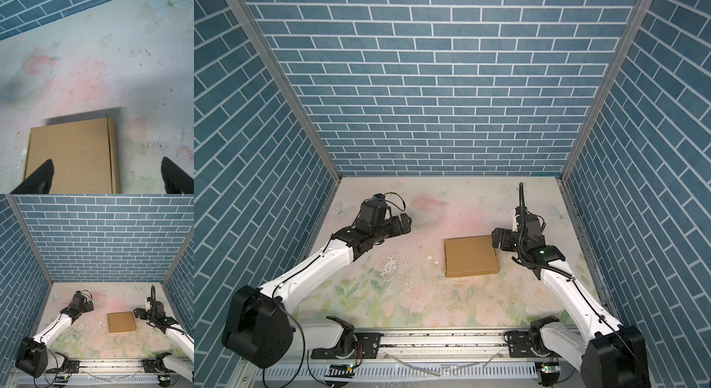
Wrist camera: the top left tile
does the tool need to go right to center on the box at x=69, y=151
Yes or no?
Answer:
no
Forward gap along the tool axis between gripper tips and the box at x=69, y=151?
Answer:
It's 3.6in.
